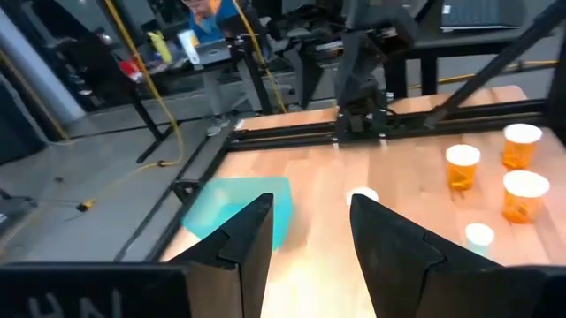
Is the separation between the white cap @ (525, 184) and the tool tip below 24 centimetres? No.
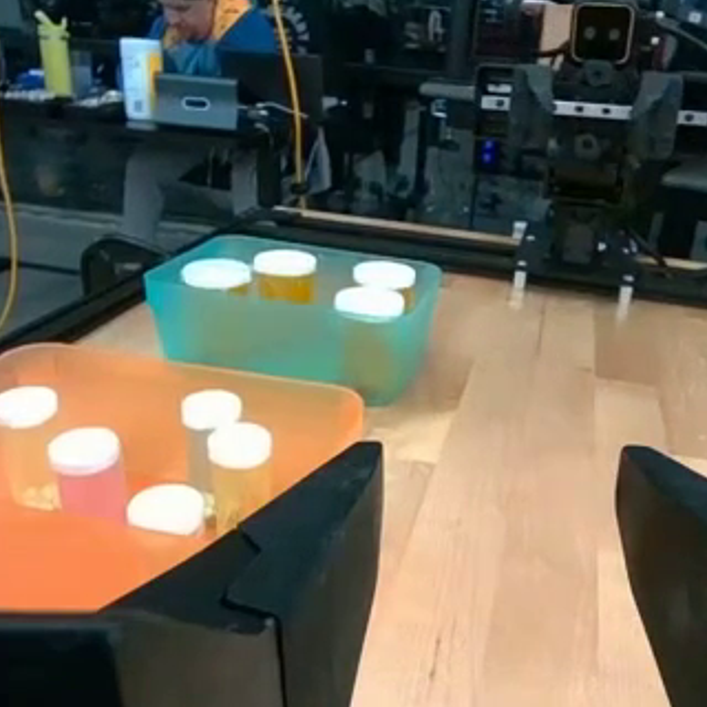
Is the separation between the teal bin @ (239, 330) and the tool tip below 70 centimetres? Yes.
